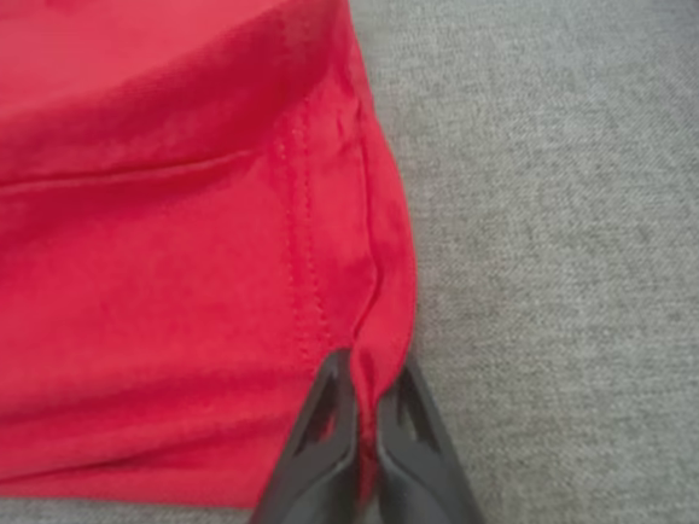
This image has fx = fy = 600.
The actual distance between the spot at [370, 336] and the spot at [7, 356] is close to 6.9 centimeters.
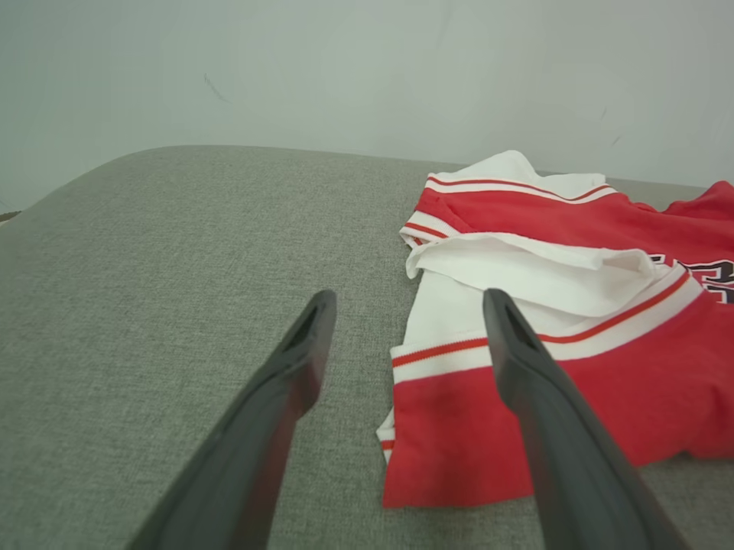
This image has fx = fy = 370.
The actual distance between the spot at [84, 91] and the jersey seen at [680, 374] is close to 71.4 centimeters.
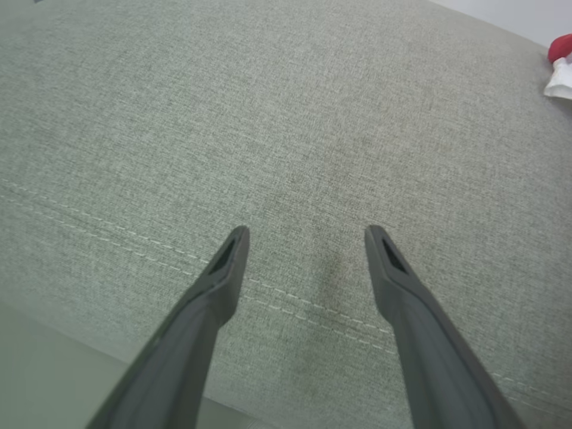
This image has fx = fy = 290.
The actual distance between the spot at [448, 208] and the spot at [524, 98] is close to 13.6 centimeters.
